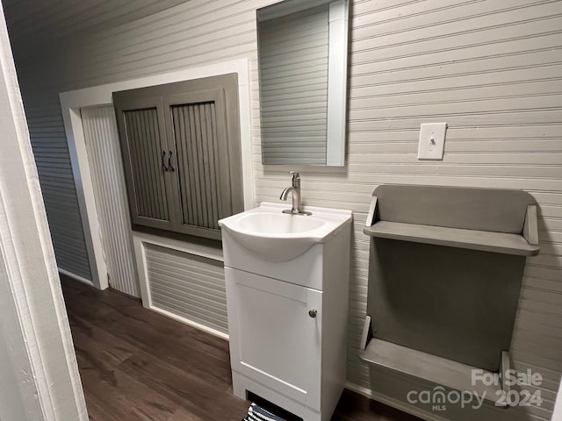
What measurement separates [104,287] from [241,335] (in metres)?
2.00

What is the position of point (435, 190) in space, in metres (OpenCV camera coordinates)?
(0.64, -0.08, 1.15)

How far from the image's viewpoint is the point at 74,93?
2.22 meters

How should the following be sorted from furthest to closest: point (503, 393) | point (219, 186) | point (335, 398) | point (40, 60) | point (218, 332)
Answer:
point (40, 60) → point (218, 332) → point (219, 186) → point (335, 398) → point (503, 393)

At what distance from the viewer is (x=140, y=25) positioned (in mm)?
1776

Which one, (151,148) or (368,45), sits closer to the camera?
(368,45)

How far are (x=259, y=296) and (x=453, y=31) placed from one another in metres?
1.32

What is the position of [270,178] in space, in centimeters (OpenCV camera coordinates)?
(-6, -18, 155)

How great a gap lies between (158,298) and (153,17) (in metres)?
2.00

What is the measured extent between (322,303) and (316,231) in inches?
11.7

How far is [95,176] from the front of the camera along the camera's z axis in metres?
2.47

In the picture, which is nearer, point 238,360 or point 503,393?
point 503,393

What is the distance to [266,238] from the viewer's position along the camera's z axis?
1102mm

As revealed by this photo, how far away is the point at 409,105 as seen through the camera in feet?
3.74

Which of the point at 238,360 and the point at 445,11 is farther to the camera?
the point at 238,360

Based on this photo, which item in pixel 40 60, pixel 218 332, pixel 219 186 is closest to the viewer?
pixel 219 186

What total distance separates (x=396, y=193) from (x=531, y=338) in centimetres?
78

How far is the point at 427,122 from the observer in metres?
1.12

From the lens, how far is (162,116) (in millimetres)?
1781

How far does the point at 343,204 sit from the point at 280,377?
34.8 inches

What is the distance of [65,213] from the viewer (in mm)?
2734

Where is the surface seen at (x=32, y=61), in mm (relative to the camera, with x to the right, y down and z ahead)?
(-2184, -1311, 2459)

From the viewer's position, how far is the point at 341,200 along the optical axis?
136 cm
